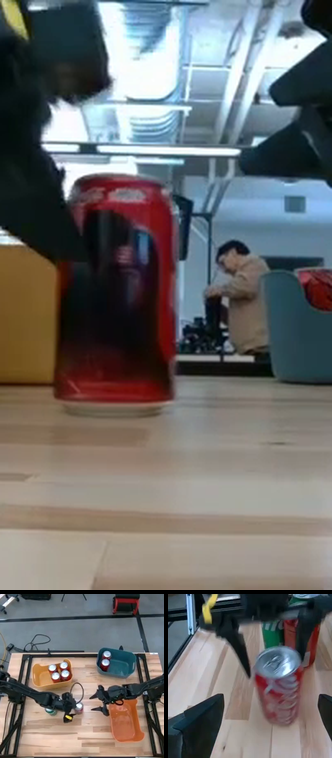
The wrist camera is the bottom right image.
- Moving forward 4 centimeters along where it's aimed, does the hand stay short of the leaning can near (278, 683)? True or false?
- True
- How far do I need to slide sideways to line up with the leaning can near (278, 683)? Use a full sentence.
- The left-right offset of the leaning can near (278, 683) with respect to the end effector is 1.4 centimeters right.
